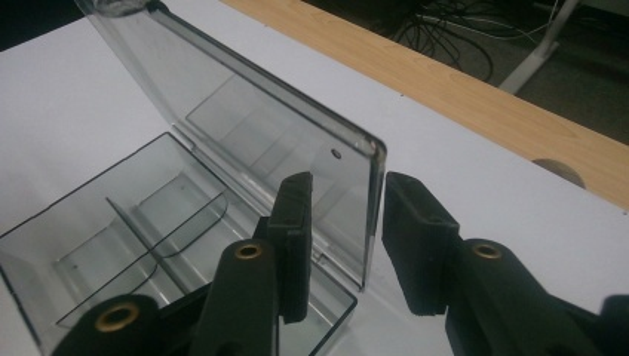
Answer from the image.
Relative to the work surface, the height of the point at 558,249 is 0cm.
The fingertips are 12cm off the work surface.
